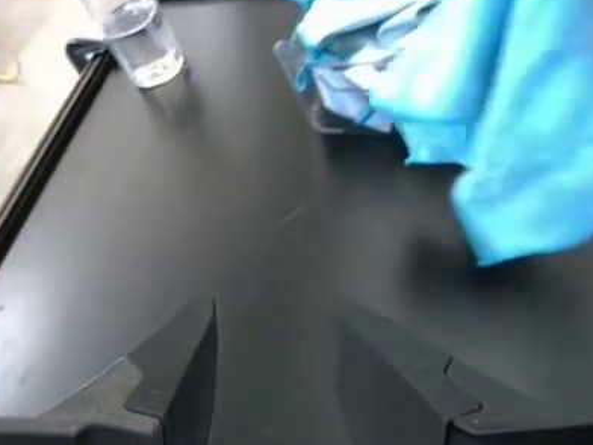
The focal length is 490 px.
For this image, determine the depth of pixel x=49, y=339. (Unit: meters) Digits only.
0.472
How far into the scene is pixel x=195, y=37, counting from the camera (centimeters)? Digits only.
68.7
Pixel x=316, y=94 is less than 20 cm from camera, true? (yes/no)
no
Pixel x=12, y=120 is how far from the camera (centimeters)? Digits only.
218.6
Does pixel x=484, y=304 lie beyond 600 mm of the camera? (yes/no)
no
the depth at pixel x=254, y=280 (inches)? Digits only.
18.0
